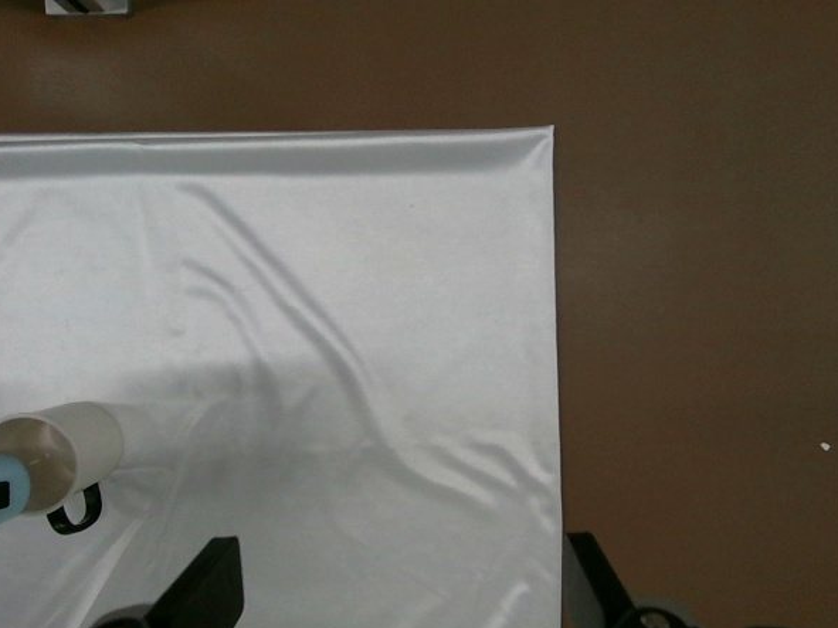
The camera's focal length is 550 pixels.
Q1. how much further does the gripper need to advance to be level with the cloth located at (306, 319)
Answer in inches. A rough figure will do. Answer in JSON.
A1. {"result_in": 16}

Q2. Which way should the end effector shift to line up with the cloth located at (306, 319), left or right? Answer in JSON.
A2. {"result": "left"}

